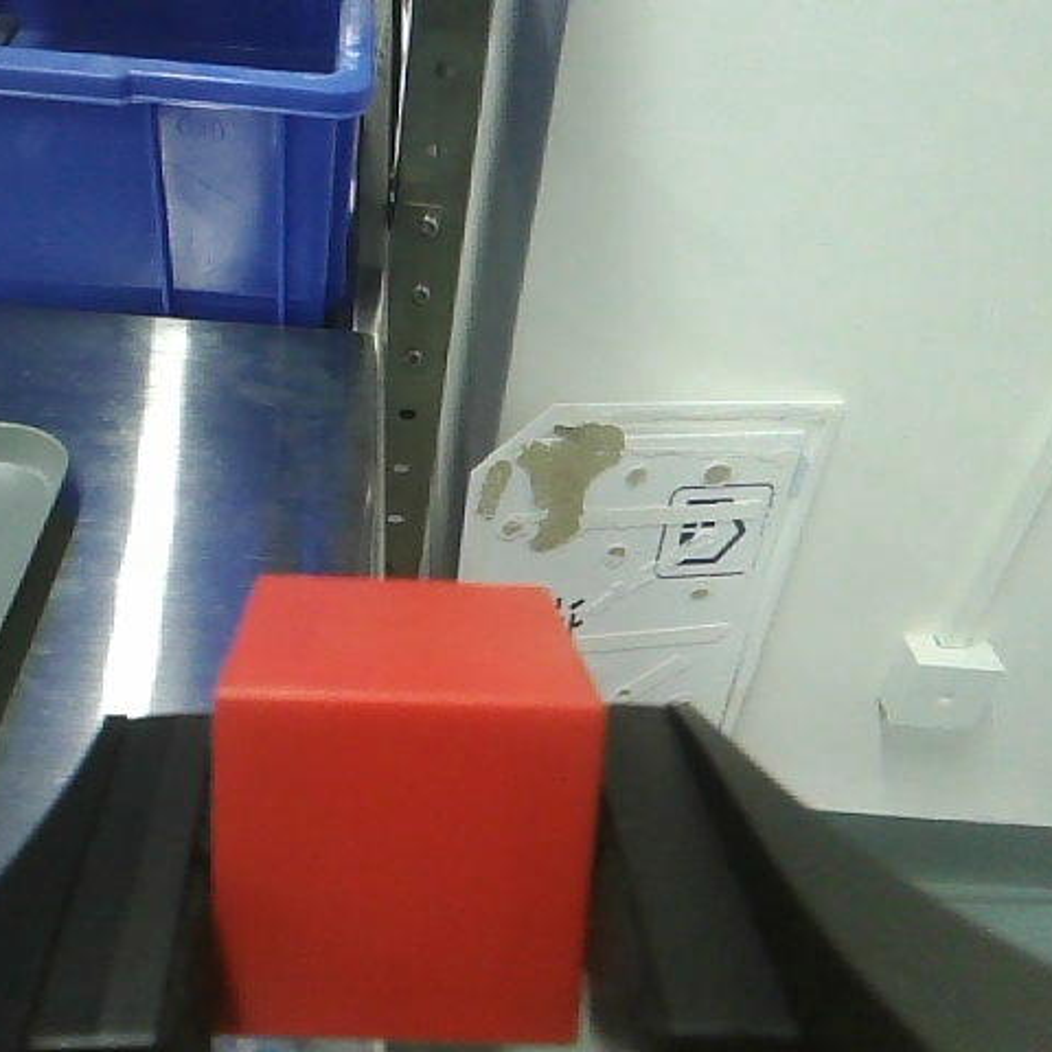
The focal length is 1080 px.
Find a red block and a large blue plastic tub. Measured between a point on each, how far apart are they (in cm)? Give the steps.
Red block: at (410, 724), depth ~ 8.7 cm
Large blue plastic tub: at (147, 158), depth ~ 53.7 cm
Gap in the image plane ~ 22.2 cm
Depth gap = 53.7 - 8.7 = 45.0 cm
Straight-line distance = sqrt(gap in the image plane**2 + depth gap**2) = sqrt(22.2**2 + 45.0**2) = 50.2 cm
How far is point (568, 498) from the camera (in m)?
0.91
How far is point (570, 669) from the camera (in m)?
0.10
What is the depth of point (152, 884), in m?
0.09
